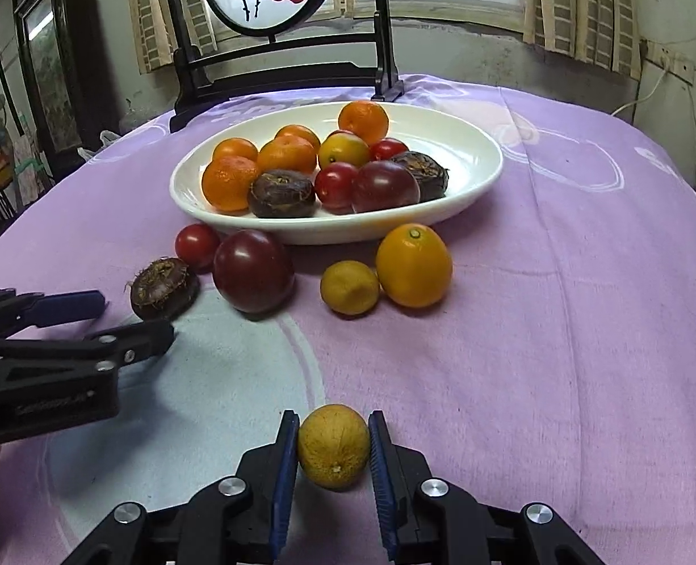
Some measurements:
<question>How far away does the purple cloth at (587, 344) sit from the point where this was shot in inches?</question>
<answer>6</answer>
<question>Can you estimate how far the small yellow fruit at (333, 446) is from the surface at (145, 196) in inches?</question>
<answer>13</answer>
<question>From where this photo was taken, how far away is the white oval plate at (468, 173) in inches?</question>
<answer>10</answer>
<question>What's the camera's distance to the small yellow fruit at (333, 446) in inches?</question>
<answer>4</answer>
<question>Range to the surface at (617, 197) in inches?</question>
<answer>9</answer>
